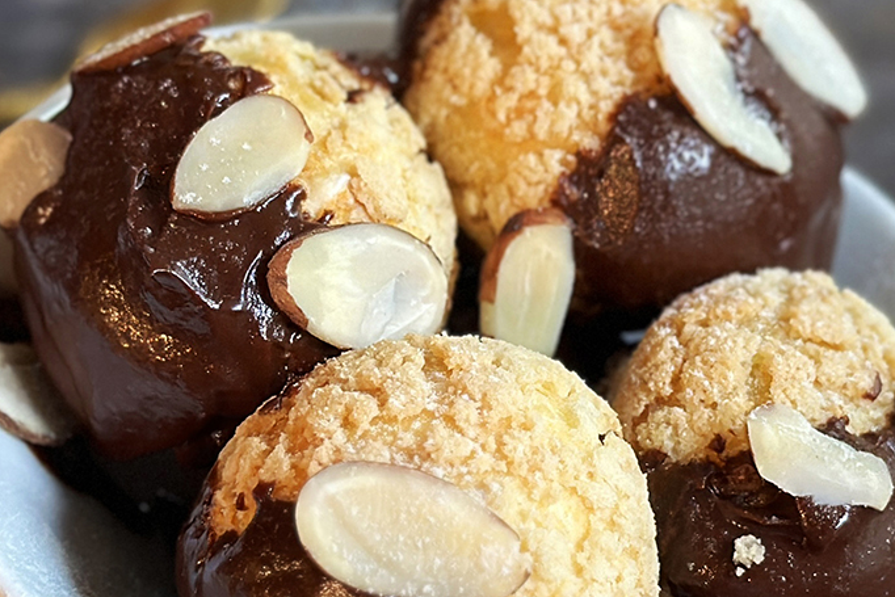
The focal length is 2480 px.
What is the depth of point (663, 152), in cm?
25.6
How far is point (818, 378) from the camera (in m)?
0.250
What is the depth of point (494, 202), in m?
0.260
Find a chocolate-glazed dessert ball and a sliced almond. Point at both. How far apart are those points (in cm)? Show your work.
Chocolate-glazed dessert ball: pixel (437, 568), depth ~ 22.7 cm
Sliced almond: pixel (407, 535), depth ~ 22.8 cm
Difference across the image ~ 0.4 cm
Depth difference = 22.8 - 22.7 = 0.1 cm
Total distance = sqrt(difference across the image**2 + depth difference**2) = sqrt(0.4**2 + 0.1**2) = 0.4 cm
